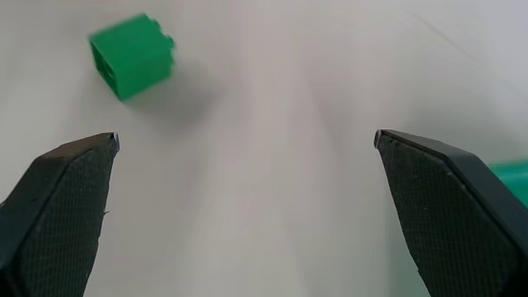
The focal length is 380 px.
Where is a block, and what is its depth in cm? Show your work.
Pixel: (131, 51)
Edge pixels: (119, 23), (150, 85)
Apparent size = √((150 − 119)² + (85 − 23)²) = 69 px
Physical size ≈ 4.0 cm
Distance from the camera = focal length × physical size ÷ apparent size = 380 × 4.0 ÷ 69 = 22.0 cm
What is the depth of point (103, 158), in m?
0.093
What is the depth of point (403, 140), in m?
0.091
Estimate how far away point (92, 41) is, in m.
0.206
